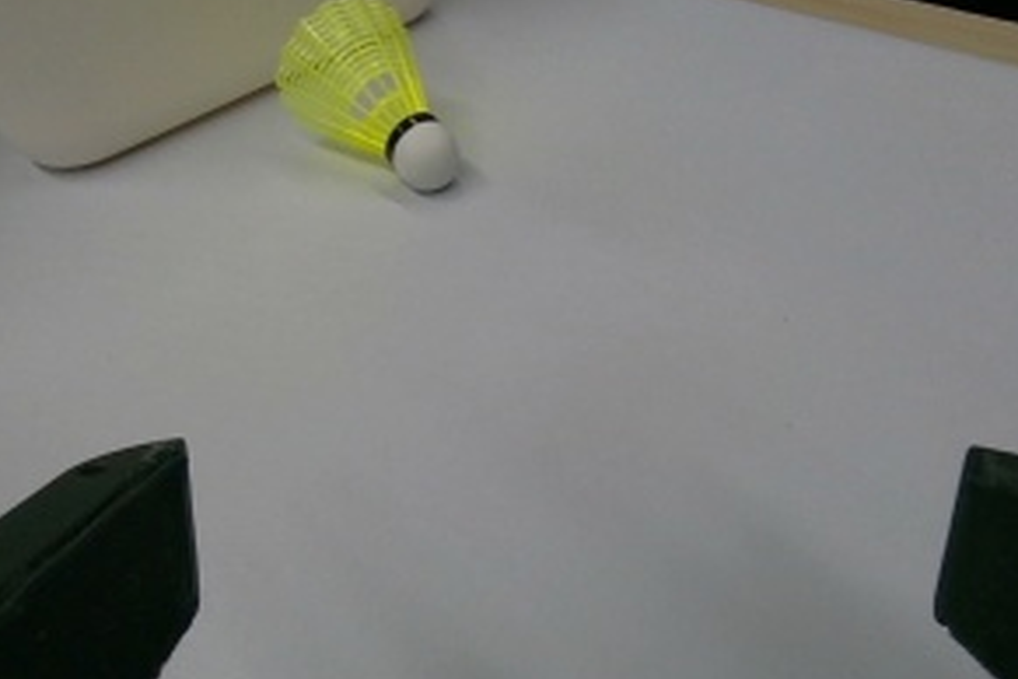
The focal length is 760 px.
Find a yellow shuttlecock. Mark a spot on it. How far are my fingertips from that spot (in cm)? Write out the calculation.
Where the fingertips would meet: at (548, 450), depth ≈ 11.2 cm
Yellow shuttlecock: at (348, 78), depth ≈ 30.6 cm
Forward = object depth - fingertip depth = 30.6 - 11.2 = 19.4 cm
Right of the fingertips ≈ -6.5 cm
Down from the fingertips ≈ -13.8 cm
Total distance = sqrt(forward^2 + right^2 + down^2) = sqrt(19.4^2 + (-6.5)^2 + (-13.8)^2) = 24.7 cm
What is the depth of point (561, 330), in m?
0.25
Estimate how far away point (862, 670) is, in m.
0.17
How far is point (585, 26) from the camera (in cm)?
40.8
